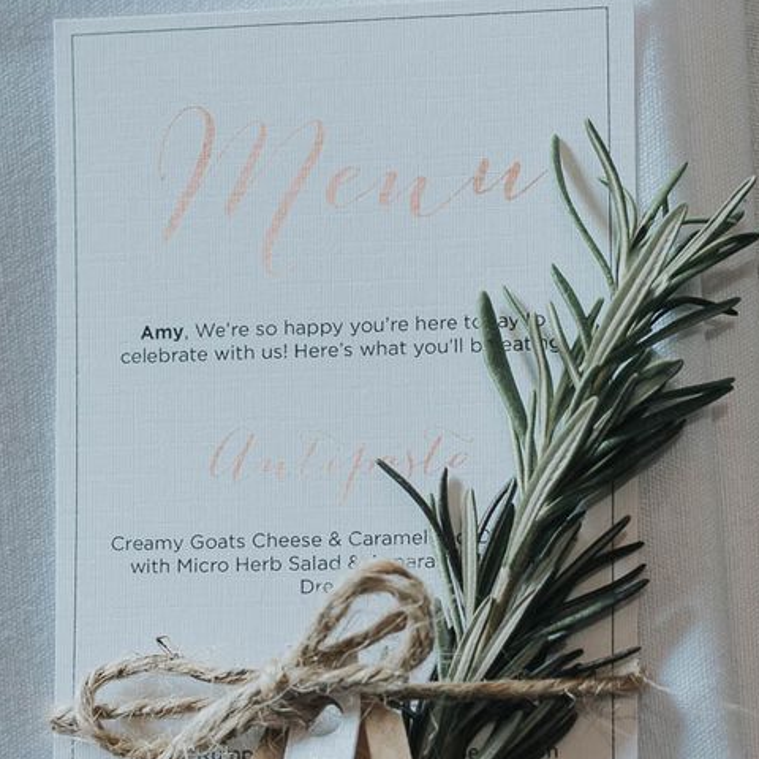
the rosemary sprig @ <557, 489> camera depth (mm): 325
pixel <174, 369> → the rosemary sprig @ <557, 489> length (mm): 72
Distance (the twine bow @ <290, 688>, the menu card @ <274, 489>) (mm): 40
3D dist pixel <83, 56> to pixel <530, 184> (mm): 85
